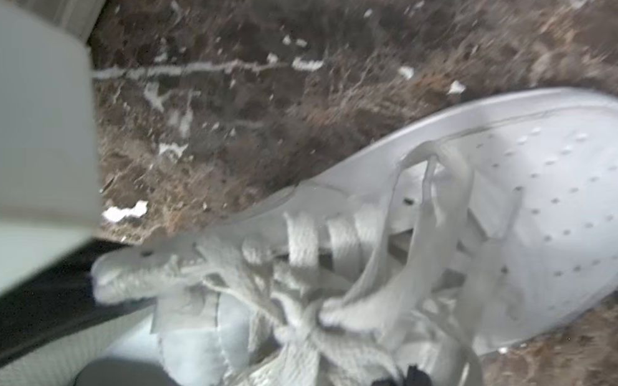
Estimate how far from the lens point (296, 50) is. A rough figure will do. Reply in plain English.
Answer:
Relative to the camera, point (296, 50) sits at a depth of 24 cm.
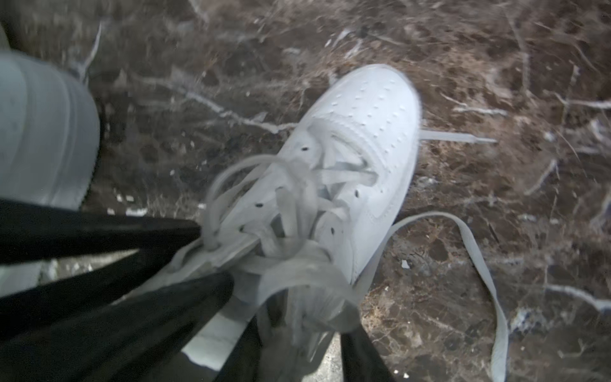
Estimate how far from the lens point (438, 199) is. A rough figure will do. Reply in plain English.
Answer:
Relative to the camera, point (438, 199) sits at a depth of 18 cm.
